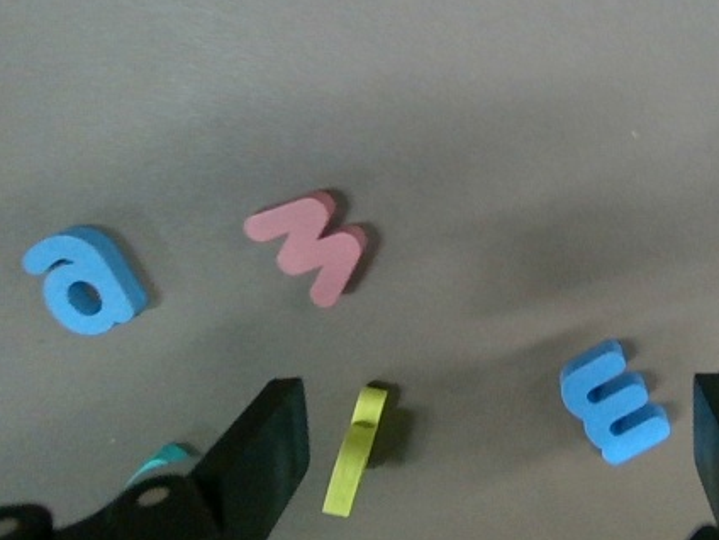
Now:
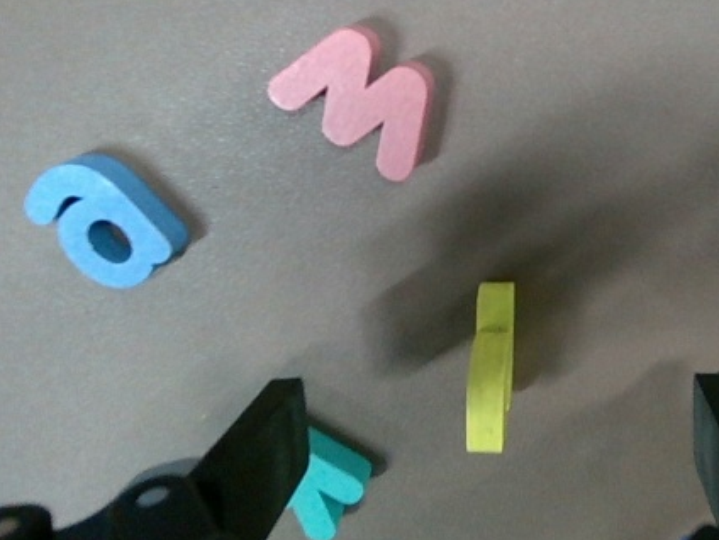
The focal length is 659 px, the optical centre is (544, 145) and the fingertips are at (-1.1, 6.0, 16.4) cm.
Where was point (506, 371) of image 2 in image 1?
[365, 457]
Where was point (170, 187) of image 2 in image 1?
[144, 266]
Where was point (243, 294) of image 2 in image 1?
[179, 357]
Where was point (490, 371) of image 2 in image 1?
[354, 456]
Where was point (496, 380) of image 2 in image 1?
[356, 464]
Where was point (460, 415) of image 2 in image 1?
[325, 486]
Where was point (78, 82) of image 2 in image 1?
[92, 176]
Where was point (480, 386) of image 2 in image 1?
[344, 467]
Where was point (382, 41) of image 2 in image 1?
[336, 207]
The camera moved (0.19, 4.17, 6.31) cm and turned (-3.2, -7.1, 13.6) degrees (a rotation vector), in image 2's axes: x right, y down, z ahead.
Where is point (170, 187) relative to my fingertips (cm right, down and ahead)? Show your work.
In image 1: (144, 266)
Lens distortion: small
Without the rotation = (144, 266) rotated by (3.2, 7.1, -13.6) degrees = (283, 297)
Parallax in x = 283 - 170 = 113 px
Pixels from centre = 283 - 544 = -261 px
Depth = (focal length × move right - pixels from centre × move ahead) / parallax = (659 × 0.19 - (-261) × 6.31) / 113 = (125.21 - (-1646.91)) / 113 = 1772.12 / 113 = 15.7 cm
Right of the camera = (x - centre x) × depth / focal length = (170 - 544) × 15.7 / 659 = -8.9 cm
Down from the camera = (y - centre y) × depth / focal length = (187 - 145) × 15.7 / 659 = 1.0 cm
Offset = (right, down, depth) - fingertips = (-8.9, 1.0, 15.7) - (-1.1, 6.0, 16.4) = (-7.8, -5.0, -0.7) cm
Between the fingers? no
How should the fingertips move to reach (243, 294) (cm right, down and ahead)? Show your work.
In image 1: (179, 357)
Lens distortion: small
Without the rotation = (179, 357) rotated by (3.2, 7.1, -13.6) degrees = (335, 372)
Parallax in x = 335 - 243 = 92 px
Pixels from centre = 335 - 544 = -209 px
Depth = (focal length × move right - pixels from centre × move ahead) / parallax = (659 × 0.19 - (-209) × 6.31) / 92 = (125.21 - (-1318.79)) / 92 = 1444 / 92 = 15.7 cm
Right of the camera = (x - centre x) × depth / focal length = (243 - 544) × 15.7 / 659 = -7.2 cm
Down from the camera = (y - centre y) × depth / focal length = (294 - 145) × 15.7 / 659 = 3.5 cm
Offset = (right, down, depth) - fingertips = (-7.2, 3.5, 15.7) - (-1.1, 6.0, 16.4) = (-6.1, -2.5, -0.7) cm
Between the fingers? no
